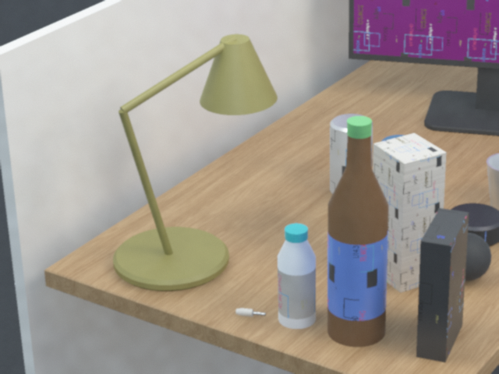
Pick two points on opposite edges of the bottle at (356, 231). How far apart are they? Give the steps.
Physical size ~ 7.5 cm
Edge pixels: (327, 231), (387, 231)
Size in pixels = 387 - 327 = 60 px
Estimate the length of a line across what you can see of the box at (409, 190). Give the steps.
Physical size ~ 21.3 cm
Edge pixels: (409, 135), (409, 289)
Size in pixels = 289 - 135 = 154 px
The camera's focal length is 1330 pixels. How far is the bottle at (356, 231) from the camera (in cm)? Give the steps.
Depth = focal length * physical size / size in pixels = 1330 * 7.5 / 60 = 166.2 cm
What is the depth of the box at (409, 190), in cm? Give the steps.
Depth = focal length * physical size / size in pixels = 1330 * 21.3 / 154 = 184.0 cm
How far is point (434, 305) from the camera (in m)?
1.640
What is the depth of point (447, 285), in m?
1.621
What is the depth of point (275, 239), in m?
1.971
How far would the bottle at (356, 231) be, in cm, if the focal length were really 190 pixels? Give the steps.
Depth = focal length * physical size / size in pixels = 190 * 7.5 / 60 = 23.8 cm
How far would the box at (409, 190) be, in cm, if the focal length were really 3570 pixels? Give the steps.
Depth = focal length * physical size / size in pixels = 3570 * 21.3 / 154 = 493.8 cm
